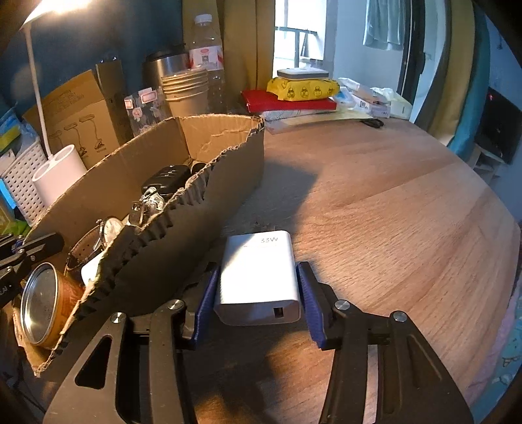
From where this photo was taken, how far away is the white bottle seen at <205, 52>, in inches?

Roughly 10.0 inches from the viewpoint.

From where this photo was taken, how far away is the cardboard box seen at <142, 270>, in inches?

Roughly 3.6 inches from the viewpoint.

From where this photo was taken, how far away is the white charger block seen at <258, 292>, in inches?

Roughly 3.9 inches from the viewpoint.

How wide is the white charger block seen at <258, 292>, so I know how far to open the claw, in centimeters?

About 4.2 centimeters.

